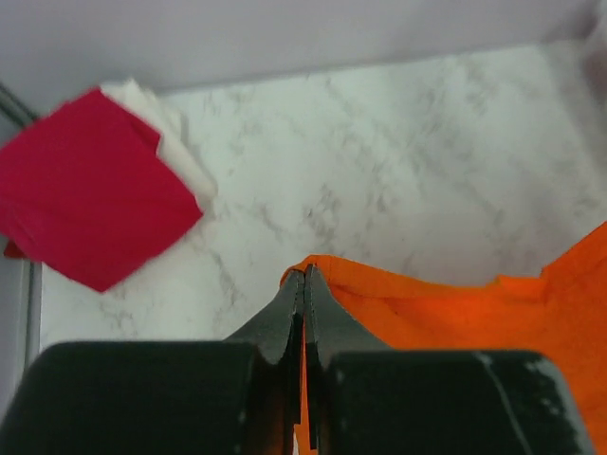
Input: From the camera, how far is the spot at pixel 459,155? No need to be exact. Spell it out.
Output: Six hundred eighteen millimetres.
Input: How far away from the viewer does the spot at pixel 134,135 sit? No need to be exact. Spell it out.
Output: Four hundred ninety-five millimetres.
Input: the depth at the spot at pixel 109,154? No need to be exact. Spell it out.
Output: Four hundred seventy-nine millimetres.
